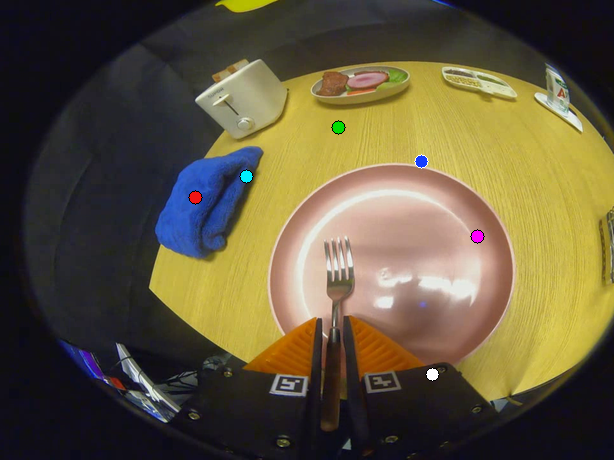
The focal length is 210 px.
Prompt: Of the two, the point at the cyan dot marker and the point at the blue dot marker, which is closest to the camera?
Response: the point at the blue dot marker

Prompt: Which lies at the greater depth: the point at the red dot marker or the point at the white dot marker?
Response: the point at the red dot marker

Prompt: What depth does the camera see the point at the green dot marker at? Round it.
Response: about 0.26 m

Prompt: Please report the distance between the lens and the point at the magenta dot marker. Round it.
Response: about 0.12 m

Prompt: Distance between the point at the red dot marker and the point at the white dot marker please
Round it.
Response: about 0.28 m

